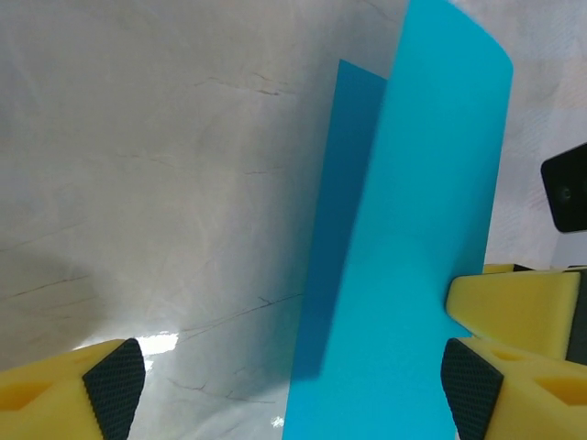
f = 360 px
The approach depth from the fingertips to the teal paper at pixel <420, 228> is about 5.3 cm.
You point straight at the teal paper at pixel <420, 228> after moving 5.0 cm to the right and 1.0 cm up.
